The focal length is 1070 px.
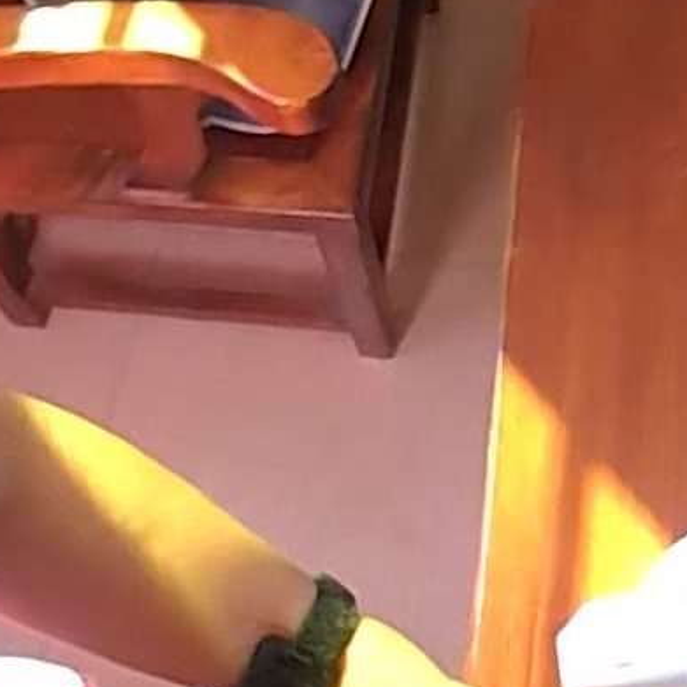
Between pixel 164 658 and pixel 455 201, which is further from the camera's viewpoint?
pixel 455 201

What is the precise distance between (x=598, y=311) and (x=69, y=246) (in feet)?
3.179

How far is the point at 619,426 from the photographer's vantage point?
628mm

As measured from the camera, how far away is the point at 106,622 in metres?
0.438

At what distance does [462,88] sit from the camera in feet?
5.553

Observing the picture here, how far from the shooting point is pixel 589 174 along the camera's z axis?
679 mm

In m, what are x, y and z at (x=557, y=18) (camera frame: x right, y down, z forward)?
(0.150, -0.227, 0.722)

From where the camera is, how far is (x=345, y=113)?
3.477ft

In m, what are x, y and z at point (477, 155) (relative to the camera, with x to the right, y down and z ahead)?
(0.204, -0.287, 1.609)

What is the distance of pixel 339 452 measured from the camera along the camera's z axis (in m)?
1.377

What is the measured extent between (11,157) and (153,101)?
19.0cm

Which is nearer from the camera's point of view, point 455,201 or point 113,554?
point 113,554

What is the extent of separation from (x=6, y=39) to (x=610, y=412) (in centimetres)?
52.8

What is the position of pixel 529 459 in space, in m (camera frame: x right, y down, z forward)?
(0.110, 0.067, 0.630)

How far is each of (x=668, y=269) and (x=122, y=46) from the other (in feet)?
1.428

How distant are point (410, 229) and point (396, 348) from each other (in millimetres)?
195

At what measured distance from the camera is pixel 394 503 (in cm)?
131.7

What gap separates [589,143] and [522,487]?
22.9cm

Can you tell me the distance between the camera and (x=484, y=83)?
1.666 metres

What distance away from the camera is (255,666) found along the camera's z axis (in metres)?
0.445

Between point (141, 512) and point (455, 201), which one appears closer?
point (141, 512)
